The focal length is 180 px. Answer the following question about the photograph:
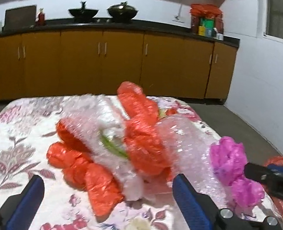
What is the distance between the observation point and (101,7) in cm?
182.3

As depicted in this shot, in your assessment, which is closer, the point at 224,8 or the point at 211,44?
the point at 211,44

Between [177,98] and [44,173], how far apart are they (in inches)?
73.25

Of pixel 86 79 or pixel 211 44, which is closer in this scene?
pixel 86 79

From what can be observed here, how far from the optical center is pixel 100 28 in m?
1.457

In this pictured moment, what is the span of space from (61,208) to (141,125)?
148 millimetres

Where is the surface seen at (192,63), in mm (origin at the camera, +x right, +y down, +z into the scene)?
(557, -547, 1820)

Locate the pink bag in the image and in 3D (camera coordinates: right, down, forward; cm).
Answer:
(233,171), at (12.6, 7.0, 21.4)

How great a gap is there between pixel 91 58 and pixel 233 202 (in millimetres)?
1593

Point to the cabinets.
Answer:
(81, 64)

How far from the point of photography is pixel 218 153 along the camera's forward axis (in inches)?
10.07

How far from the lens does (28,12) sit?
155.5 cm

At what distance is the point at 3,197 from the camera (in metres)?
0.172

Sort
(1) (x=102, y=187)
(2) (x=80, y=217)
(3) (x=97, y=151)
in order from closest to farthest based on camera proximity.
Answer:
(2) (x=80, y=217) < (1) (x=102, y=187) < (3) (x=97, y=151)

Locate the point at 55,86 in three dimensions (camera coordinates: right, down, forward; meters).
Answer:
(-0.800, -0.288, 1.557)

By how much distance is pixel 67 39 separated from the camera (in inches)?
55.59

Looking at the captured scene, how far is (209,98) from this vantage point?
6.804 feet

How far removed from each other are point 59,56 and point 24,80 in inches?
16.35

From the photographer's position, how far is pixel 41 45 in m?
1.363
